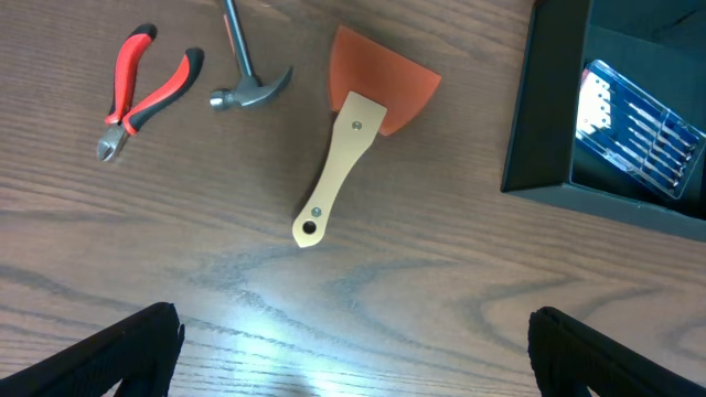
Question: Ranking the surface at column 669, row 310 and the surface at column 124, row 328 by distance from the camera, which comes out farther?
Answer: the surface at column 669, row 310

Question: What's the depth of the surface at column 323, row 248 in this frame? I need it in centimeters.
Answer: 28.9cm

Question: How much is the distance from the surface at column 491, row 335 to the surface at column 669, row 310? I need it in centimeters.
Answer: 17.4cm

